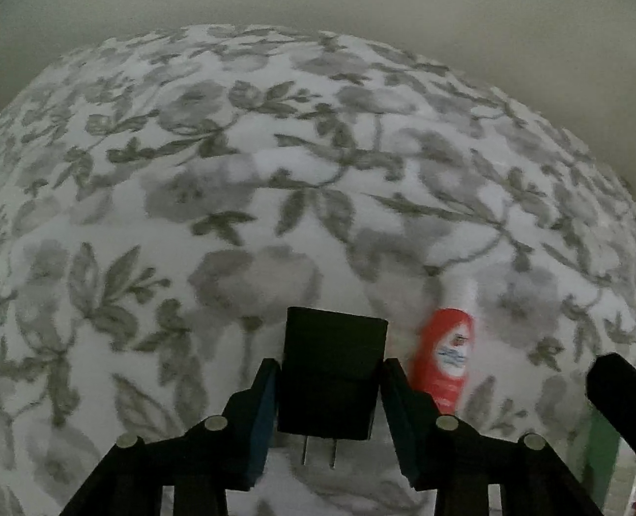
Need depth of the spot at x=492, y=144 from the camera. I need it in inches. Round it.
Close to 9in.
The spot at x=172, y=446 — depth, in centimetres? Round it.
Approximately 6cm.
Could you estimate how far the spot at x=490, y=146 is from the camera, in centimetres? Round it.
The depth is 22cm.
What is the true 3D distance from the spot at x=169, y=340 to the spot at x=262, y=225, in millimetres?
~78mm
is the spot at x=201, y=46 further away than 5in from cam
yes
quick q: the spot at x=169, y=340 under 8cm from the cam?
no
